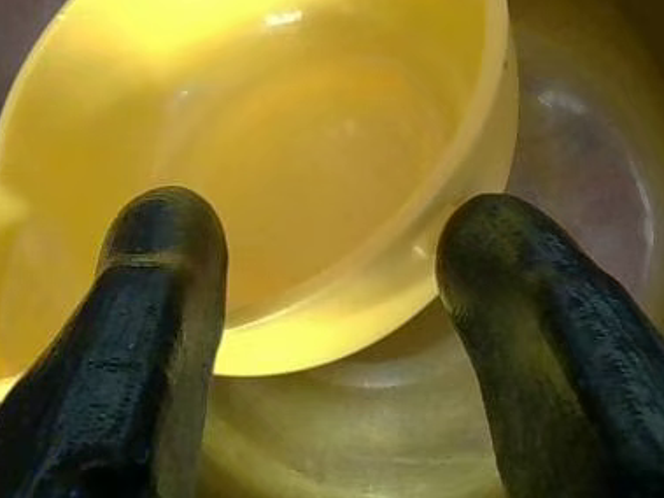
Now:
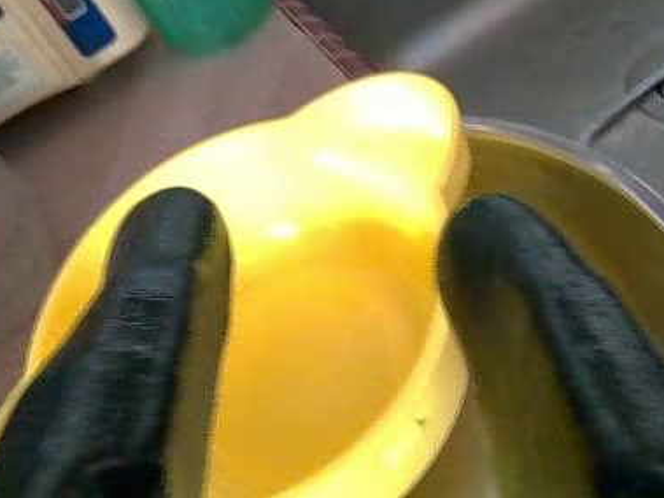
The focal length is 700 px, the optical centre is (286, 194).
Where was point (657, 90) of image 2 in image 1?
out of view
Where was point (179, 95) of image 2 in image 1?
out of view
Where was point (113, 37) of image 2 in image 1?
out of view
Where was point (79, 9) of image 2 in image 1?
out of view
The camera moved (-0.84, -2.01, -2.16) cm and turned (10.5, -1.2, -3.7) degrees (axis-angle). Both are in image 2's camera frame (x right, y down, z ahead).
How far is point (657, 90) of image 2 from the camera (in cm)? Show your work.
Same point in image 1: out of view, so can't triangulate
Depth: about 42.8 cm
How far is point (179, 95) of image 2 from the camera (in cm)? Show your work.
Same point in image 1: out of view, so can't triangulate
Depth: about 32.7 cm
